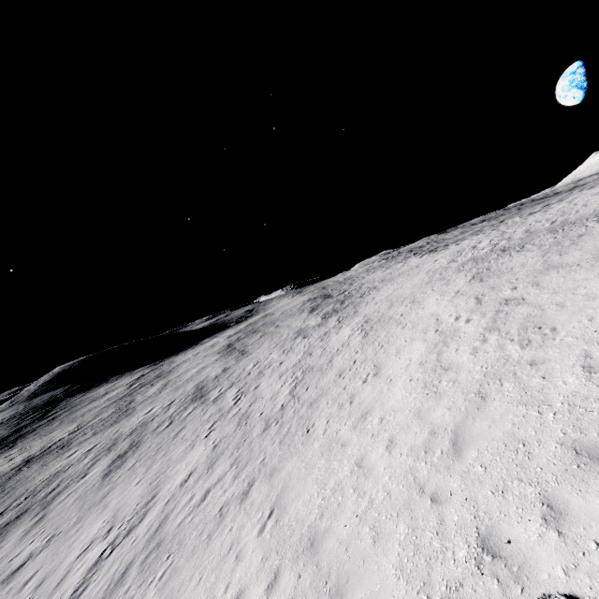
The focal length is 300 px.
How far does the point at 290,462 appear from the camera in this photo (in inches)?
432

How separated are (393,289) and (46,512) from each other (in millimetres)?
31545

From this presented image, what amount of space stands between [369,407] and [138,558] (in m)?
10.6

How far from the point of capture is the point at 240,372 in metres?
29.0

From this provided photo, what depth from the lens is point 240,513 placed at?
33.3 ft

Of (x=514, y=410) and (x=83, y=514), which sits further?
(x=83, y=514)

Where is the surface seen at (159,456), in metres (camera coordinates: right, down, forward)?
(-9.31, 10.43, 19.92)

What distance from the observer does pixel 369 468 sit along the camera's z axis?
26.7 feet

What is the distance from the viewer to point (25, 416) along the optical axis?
188 ft

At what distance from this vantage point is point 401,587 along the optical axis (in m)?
5.11

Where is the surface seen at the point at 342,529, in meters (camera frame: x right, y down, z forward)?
(0.99, 5.36, 6.98)

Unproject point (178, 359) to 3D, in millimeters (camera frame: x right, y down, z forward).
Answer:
(-23472, 11691, 58000)

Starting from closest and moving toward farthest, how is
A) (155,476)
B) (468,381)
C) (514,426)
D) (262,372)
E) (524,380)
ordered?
(514,426) → (524,380) → (468,381) → (155,476) → (262,372)

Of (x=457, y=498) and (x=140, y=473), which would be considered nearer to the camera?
(x=457, y=498)

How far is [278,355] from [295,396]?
11.1 metres

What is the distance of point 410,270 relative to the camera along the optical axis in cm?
3506

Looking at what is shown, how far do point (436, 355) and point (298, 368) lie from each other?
37.1ft

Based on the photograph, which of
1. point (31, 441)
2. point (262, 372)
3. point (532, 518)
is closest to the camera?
point (532, 518)

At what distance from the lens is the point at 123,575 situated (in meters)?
11.1

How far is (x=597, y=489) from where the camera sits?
14.5ft

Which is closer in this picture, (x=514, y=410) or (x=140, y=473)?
(x=514, y=410)

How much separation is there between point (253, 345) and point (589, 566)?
3580 cm

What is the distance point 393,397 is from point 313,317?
86.5 feet
